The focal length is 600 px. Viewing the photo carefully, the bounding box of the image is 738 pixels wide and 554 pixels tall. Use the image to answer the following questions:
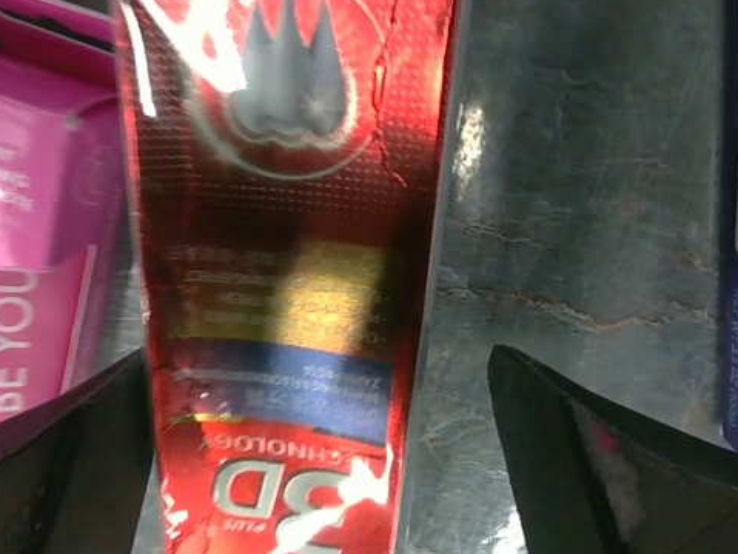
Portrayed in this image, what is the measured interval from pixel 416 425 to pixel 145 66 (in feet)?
0.393

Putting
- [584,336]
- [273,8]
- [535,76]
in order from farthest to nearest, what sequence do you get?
1. [584,336]
2. [535,76]
3. [273,8]

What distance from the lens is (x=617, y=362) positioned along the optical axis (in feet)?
0.537

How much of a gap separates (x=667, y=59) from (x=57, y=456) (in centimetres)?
14.2

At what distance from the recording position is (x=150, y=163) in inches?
4.08

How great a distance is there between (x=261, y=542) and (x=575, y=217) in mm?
107

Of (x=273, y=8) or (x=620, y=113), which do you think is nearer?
(x=273, y=8)

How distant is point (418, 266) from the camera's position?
10.9 centimetres

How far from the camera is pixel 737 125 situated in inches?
5.39

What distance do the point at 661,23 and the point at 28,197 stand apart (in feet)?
0.448

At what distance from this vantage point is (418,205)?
4.13 inches

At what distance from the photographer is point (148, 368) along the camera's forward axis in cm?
13.1

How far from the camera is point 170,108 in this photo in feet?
0.327

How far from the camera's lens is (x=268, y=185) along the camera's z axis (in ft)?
0.345

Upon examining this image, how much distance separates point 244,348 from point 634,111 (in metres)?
0.100

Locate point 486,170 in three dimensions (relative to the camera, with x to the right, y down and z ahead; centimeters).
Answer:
(2.7, -2.5, 14.4)

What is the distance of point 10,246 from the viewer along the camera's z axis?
121 mm

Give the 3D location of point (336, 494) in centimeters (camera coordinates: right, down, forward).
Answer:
(-0.7, 4.8, 13.2)

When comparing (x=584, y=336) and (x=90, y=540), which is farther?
(x=584, y=336)

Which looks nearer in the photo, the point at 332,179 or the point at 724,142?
the point at 332,179

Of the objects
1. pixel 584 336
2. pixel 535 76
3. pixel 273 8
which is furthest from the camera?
pixel 584 336

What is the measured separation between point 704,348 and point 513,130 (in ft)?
0.258

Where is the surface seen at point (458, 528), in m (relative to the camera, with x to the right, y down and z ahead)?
(0.028, 0.078, 0.188)
